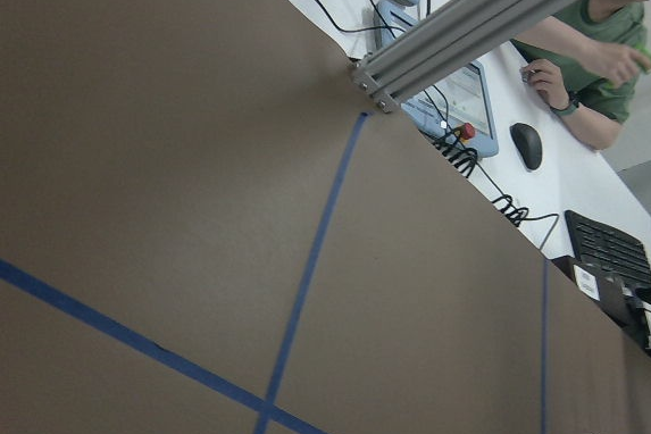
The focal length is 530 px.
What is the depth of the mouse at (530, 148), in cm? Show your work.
Actual size ≈ 9.0 cm
Edge pixels: (518, 123), (539, 165)
Size in the image = √((539 - 518)² + (165 - 123)²) = 47 px
Distance = focal length × actual size / size in the image = 530 × 9.0 / 47 = 101.5 cm
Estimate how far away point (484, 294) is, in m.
0.62
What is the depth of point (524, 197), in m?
0.97
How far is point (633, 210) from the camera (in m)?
1.27
